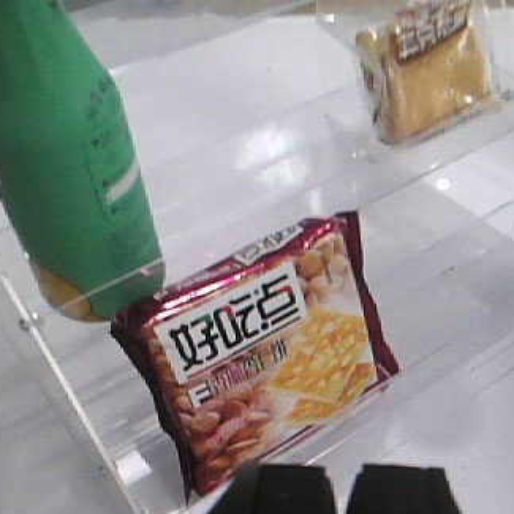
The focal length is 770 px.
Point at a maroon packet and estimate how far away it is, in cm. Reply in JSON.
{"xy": [257, 351], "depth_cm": 40.9}
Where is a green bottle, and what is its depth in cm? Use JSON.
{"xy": [46, 114], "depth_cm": 32.4}
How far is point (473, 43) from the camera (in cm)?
48.1
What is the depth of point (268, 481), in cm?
11.0
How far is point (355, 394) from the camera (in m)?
0.466
